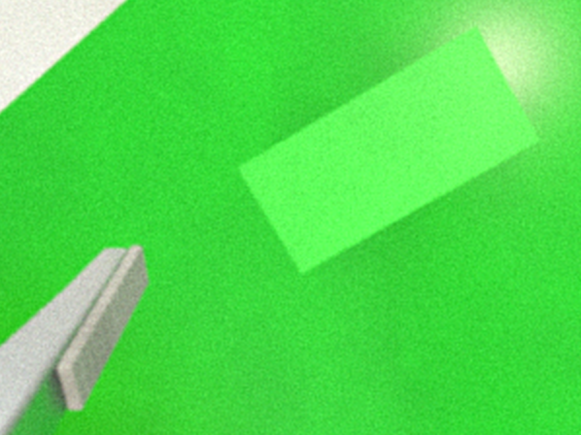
**Which of these is closer to the viewer: the spot at pixel (335,286) or the block @ (389,150)?**
The block @ (389,150).

**What is the depth value of the spot at pixel (203,103)? Round it.**
37 centimeters.

**Distance from the block @ (389,150) to the spot at pixel (337,32)? Round it.**
9 centimeters.

**How far does the camera sit from the spot at pixel (484,319)? Round it.**
36 centimeters.

**From this vantage point, how far off is the spot at pixel (403,43)? Round it.**
35 centimeters.

